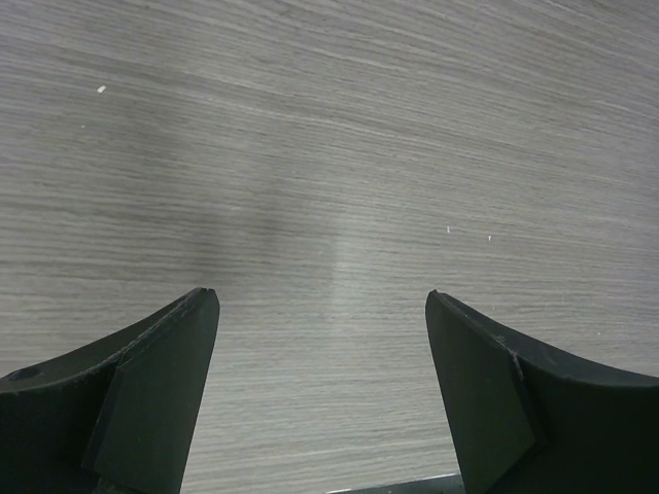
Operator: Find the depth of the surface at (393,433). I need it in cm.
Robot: 26.4
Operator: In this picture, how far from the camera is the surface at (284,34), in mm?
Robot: 205
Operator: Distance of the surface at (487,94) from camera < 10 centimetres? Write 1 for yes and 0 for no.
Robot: 0
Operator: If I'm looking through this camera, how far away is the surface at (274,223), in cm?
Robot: 21.6
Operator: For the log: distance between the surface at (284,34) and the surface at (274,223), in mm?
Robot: 97
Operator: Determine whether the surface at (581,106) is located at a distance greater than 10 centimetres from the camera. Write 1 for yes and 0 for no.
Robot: 1
